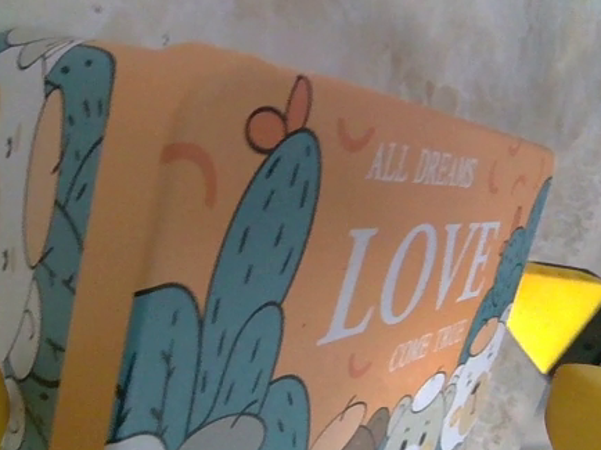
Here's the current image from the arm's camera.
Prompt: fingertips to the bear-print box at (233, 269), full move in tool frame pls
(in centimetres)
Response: 0.6 cm left, then 2.6 cm up, then 0.2 cm back.

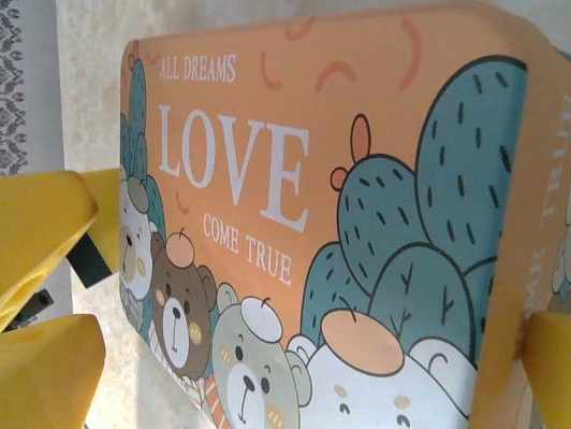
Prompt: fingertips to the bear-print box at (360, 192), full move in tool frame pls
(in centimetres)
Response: 1.0 cm right, then 3.2 cm up, then 0.7 cm forward.

